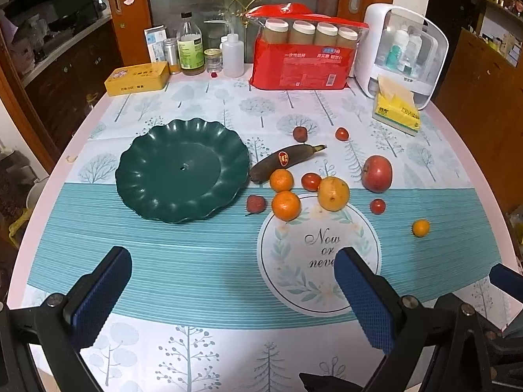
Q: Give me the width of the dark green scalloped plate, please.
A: 241mm
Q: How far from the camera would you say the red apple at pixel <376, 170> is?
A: 360mm
